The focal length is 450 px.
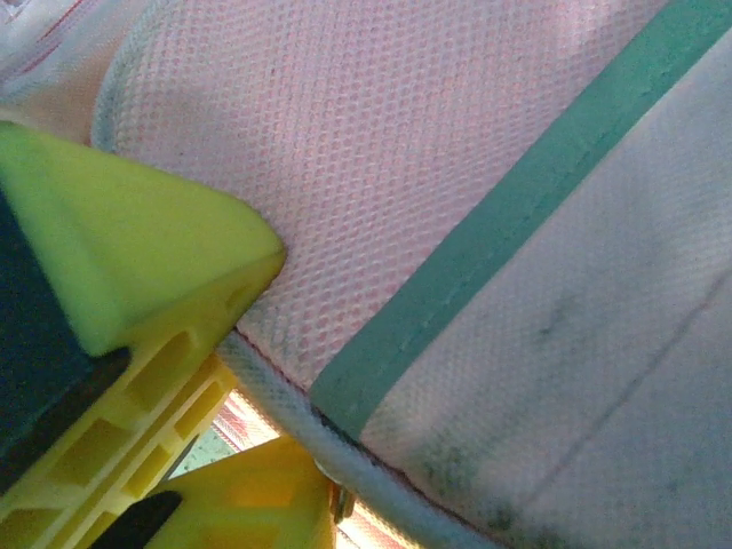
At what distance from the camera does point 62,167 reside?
5.4 centimetres

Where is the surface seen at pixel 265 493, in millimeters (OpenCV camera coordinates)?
(-15, 32, 67)

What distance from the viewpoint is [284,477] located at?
70mm

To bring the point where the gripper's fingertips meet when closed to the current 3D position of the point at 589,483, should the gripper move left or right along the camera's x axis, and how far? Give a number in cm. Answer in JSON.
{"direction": "right", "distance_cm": 2.7}

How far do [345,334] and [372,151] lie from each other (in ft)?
0.108

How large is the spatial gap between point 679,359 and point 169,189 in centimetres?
7.6

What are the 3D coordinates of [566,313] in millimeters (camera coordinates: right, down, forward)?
(29, 5, 66)

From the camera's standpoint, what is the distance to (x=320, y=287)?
0.231 ft

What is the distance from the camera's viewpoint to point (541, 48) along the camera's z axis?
77 millimetres

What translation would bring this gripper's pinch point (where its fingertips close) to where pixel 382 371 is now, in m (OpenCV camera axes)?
(0.001, -0.021, -0.028)

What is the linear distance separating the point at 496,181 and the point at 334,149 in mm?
28

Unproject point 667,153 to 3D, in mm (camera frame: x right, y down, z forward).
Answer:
(47, -20, 70)

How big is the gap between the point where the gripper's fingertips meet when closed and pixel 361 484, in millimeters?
31

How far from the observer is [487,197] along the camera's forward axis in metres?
0.072

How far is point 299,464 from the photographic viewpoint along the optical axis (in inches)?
2.83

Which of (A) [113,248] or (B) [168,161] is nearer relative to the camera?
(A) [113,248]

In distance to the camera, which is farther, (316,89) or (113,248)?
(316,89)

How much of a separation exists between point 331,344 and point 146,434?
1.08 inches

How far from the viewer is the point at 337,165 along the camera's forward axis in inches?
3.05

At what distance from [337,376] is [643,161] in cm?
5.8

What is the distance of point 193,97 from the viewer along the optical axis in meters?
0.084

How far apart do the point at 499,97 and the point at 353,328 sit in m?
0.047

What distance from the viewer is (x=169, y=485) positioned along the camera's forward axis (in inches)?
2.59
